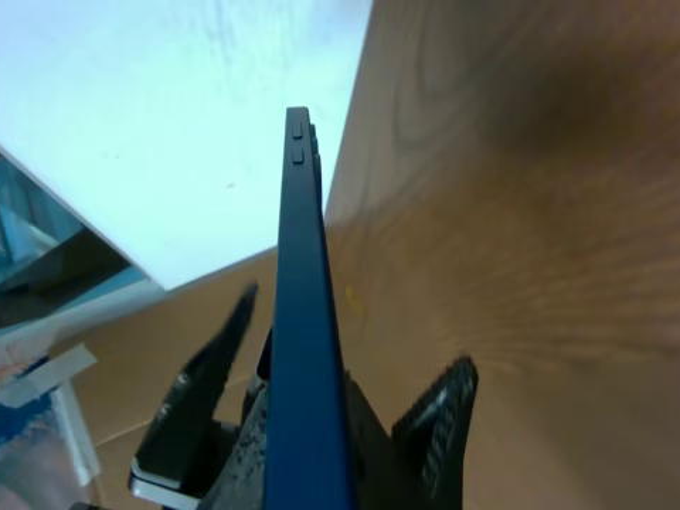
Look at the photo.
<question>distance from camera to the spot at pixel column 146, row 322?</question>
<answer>Roughly 870 millimeters from the viewpoint.</answer>
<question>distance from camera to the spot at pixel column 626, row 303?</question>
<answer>Roughly 287 millimeters from the viewpoint.</answer>
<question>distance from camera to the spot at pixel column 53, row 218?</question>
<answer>Roughly 564 millimeters from the viewpoint.</answer>
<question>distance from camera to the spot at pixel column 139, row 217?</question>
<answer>Roughly 588 millimeters from the viewpoint.</answer>
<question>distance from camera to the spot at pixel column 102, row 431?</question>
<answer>Roughly 798 millimeters from the viewpoint.</answer>
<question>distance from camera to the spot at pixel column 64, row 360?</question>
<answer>Roughly 826 millimeters from the viewpoint.</answer>
